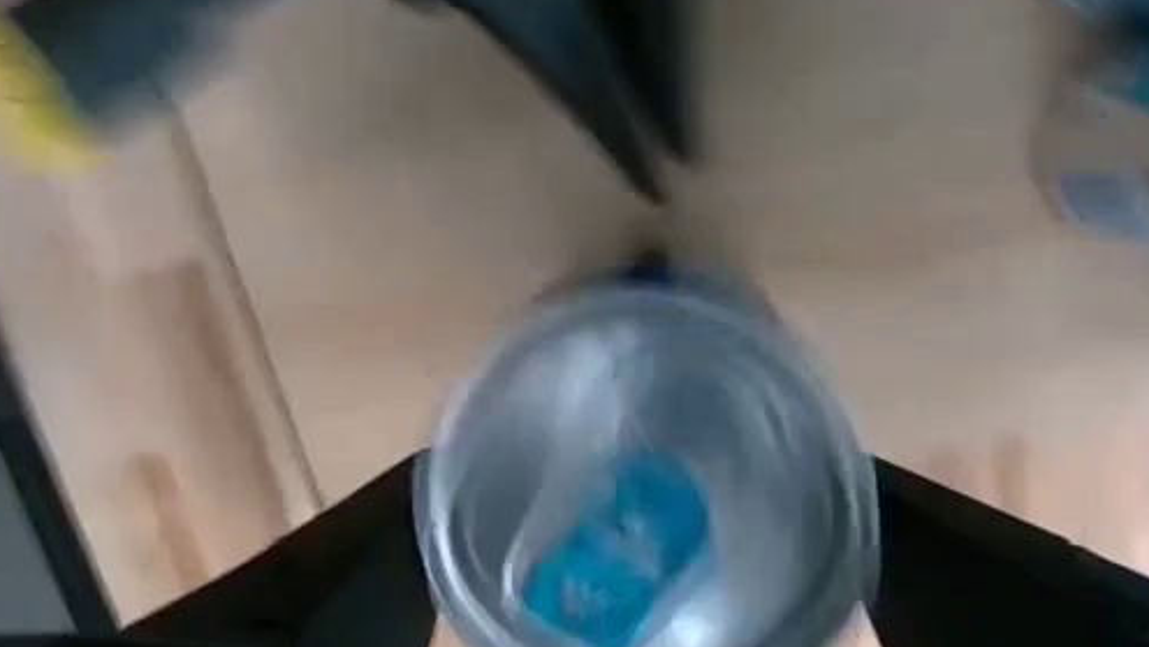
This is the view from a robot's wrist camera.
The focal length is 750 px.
Prompt: How much jaw opening does the blue pull-tab seen at (596, 583) require? Report lengths in m.
Response: The width of the blue pull-tab seen at (596, 583) is 0.012 metres.

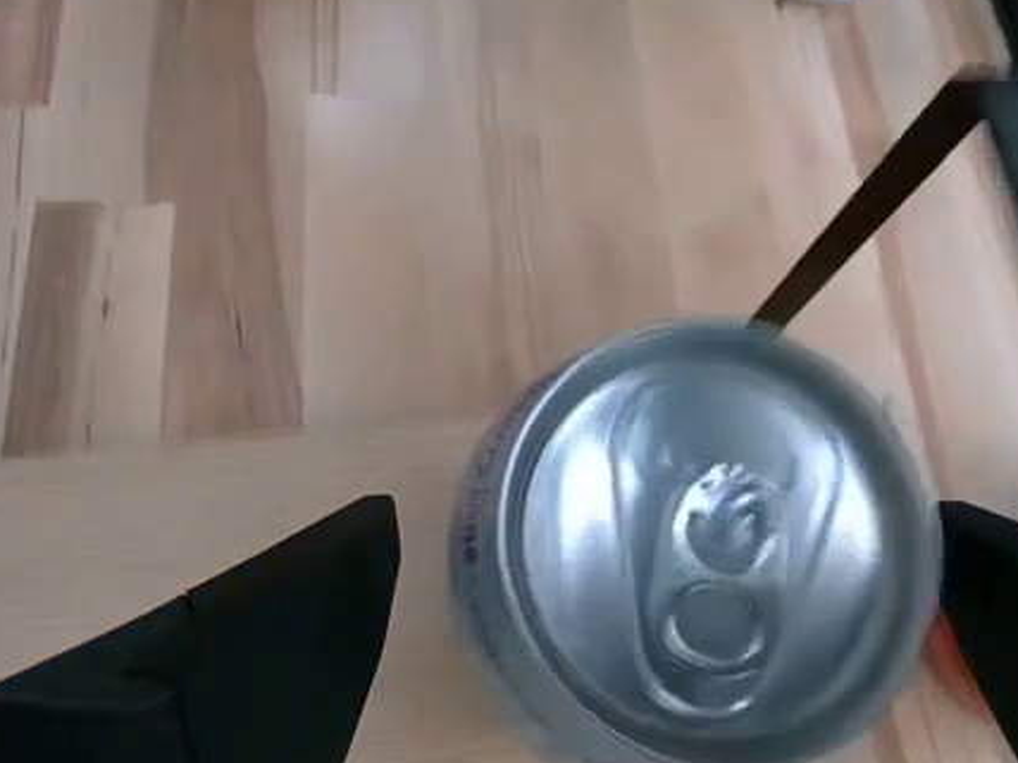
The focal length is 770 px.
Prompt: How much jaw opening does the can seen at (694, 551) require? Report lengths in m.
Response: The width of the can seen at (694, 551) is 0.060 metres.

